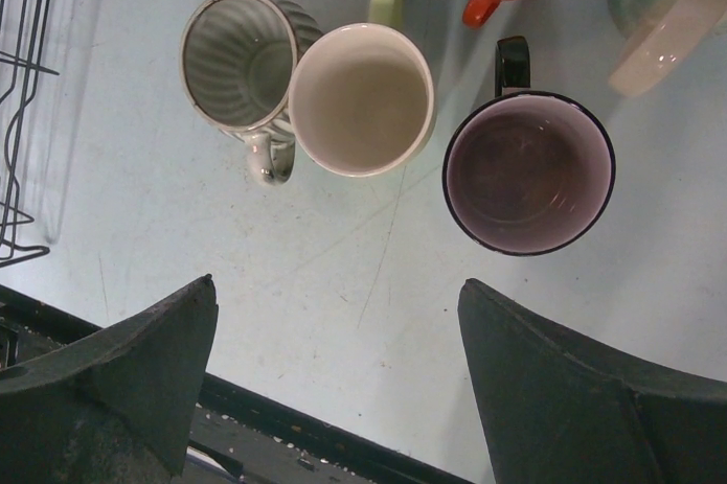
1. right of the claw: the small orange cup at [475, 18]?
yes
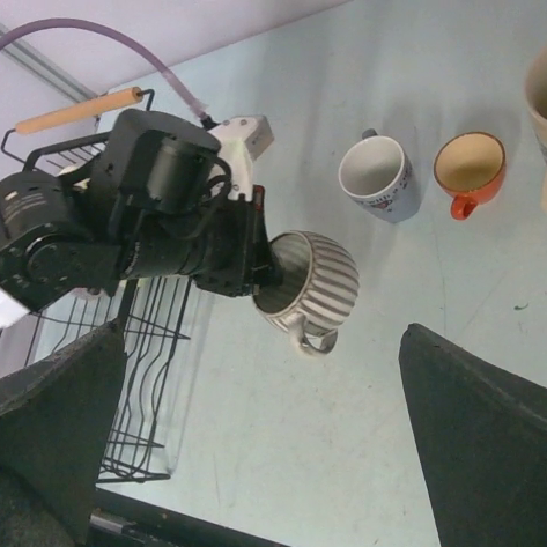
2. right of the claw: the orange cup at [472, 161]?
yes
